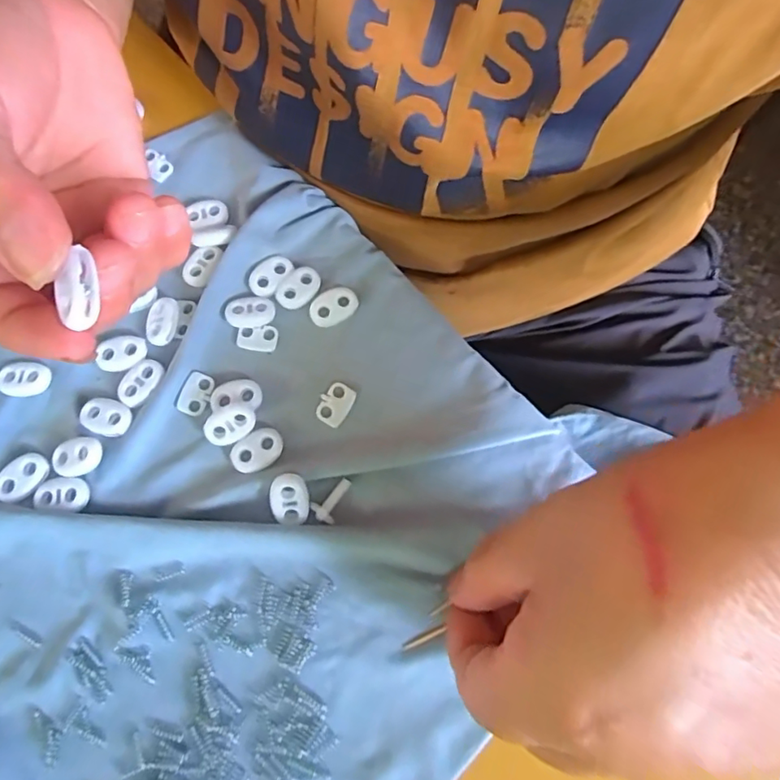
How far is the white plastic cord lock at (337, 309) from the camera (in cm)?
23.7
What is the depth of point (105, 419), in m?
0.22
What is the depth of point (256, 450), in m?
0.22
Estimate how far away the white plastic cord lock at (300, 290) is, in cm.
23.9
